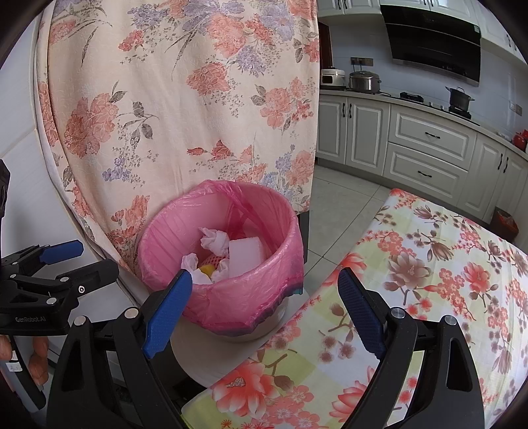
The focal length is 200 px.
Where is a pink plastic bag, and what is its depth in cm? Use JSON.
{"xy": [231, 307], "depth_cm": 21.5}
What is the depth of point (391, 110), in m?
1.176
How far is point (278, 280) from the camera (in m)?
0.255
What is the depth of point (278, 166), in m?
0.554
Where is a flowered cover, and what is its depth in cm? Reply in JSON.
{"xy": [431, 262], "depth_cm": 25.4}
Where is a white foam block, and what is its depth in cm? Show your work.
Position in the image: (246, 252)
Edges: (229, 259), (264, 254)
Size in the image = √((264 − 229)² + (259 − 254)²) = 35 px
Physical size ≈ 5.7 cm
Depth = focal length × physical size / size in the image = 200 × 5.7 / 35 = 32.6 cm
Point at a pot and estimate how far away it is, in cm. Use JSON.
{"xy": [365, 82], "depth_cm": 128.4}
